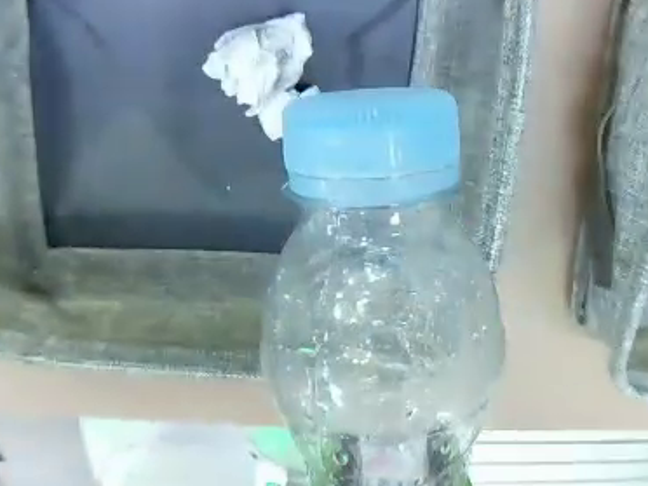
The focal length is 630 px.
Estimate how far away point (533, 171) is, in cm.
34.2
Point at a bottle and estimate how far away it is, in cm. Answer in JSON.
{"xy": [382, 340], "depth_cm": 9.5}
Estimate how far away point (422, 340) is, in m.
0.096
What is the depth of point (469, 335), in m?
0.100
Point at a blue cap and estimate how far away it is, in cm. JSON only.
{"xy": [363, 148], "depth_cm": 9.4}
